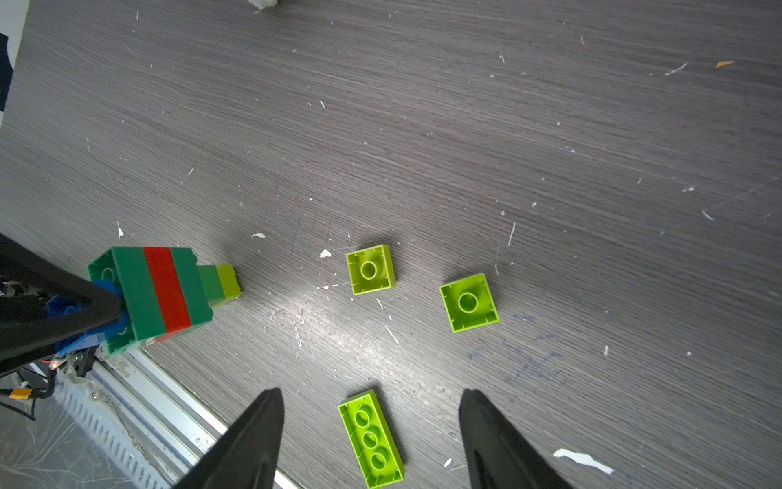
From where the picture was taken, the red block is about 8.1 inches away.
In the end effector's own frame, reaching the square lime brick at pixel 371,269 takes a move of 0.3 inches to the left, 1.0 inches down and 4.9 inches forward.
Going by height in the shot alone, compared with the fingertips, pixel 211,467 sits lower.
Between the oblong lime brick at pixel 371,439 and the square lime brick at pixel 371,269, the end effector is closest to the square lime brick.
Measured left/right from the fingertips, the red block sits 6.3 inches to the left.
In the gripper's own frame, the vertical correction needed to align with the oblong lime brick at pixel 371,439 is 5.7 inches down.
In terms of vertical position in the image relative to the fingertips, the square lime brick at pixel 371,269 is further up.
